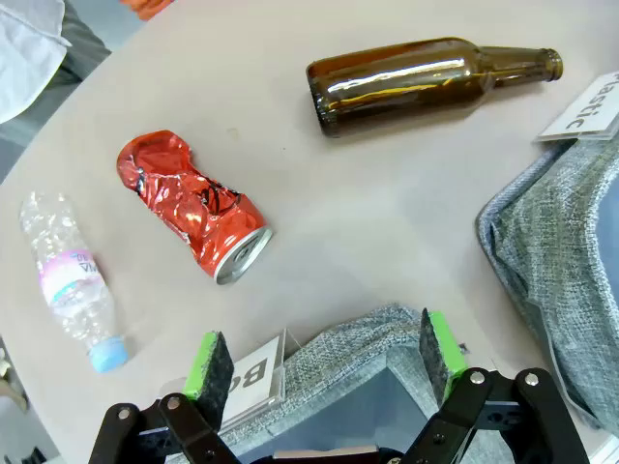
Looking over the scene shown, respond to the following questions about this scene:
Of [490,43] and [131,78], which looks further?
[131,78]

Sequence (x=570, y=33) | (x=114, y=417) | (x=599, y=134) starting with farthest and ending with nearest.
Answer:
(x=570, y=33)
(x=599, y=134)
(x=114, y=417)

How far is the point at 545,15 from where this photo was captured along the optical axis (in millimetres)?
234

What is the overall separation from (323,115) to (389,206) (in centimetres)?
7.9

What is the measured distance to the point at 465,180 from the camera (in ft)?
0.77

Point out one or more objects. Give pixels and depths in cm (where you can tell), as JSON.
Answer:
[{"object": "plastic bottle", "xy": [73, 280], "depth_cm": 22.4}, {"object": "Bottle basket", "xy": [377, 333]}, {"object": "bare table", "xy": [368, 233], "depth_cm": 24.2}]

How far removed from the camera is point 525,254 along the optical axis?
178mm

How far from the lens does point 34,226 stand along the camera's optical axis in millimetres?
242

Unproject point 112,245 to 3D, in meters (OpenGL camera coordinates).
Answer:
(-0.171, -0.007, -0.272)

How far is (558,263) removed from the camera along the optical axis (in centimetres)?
14.3

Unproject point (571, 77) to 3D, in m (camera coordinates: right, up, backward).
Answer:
(0.232, 0.142, -0.227)

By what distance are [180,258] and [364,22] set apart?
246mm

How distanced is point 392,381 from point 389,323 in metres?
0.05

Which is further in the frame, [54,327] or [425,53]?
[54,327]

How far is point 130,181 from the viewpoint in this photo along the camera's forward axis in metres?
0.23

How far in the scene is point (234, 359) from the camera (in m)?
0.25

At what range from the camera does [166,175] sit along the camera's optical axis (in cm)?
22.4

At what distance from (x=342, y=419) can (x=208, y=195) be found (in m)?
0.18
